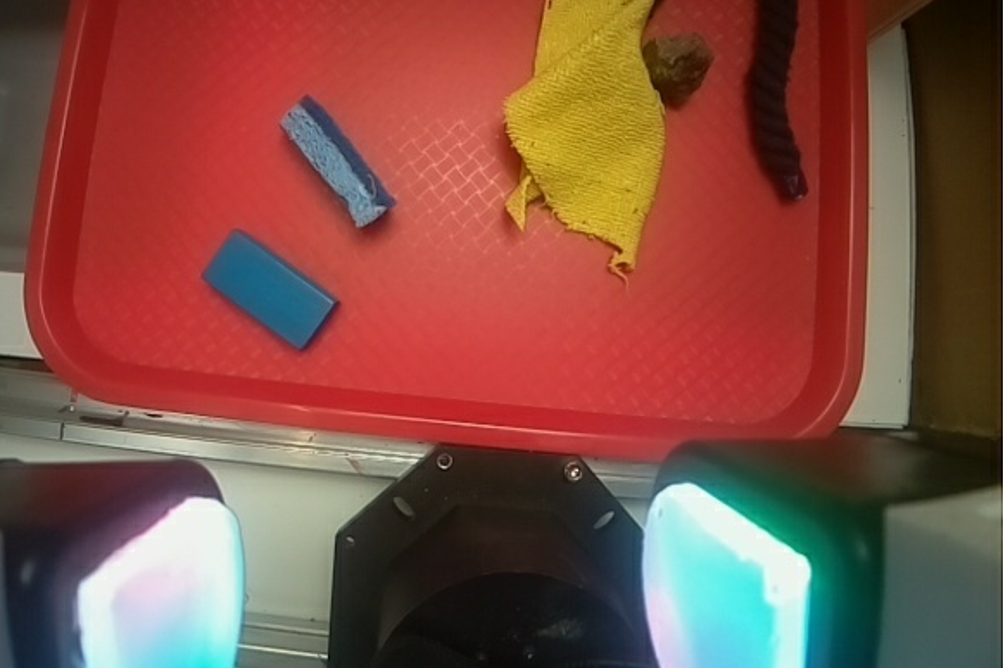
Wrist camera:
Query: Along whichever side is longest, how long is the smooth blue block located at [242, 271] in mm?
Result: 59
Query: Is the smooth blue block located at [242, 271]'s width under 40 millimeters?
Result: yes
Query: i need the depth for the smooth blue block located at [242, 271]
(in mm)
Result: 264
